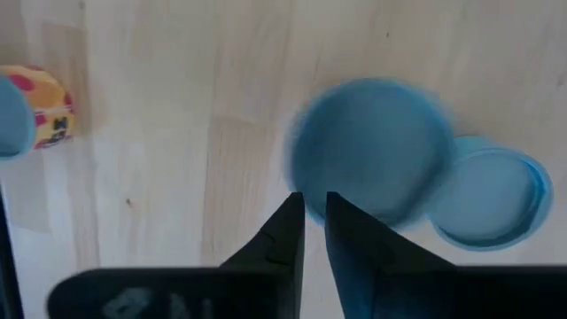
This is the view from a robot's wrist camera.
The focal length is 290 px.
Prompt: Looking at this photo, would you say point (528,228) is nearer to the camera than point (20,167)?
[1] No [2] Yes
Response: [2] Yes

Prompt: how far away is point (160,227) from the camera in this shot
[1] 16 cm [2] 24 cm
Response: [2] 24 cm

Prompt: distance camera point (345,209)
[1] 15 cm [2] 9 cm
Response: [2] 9 cm

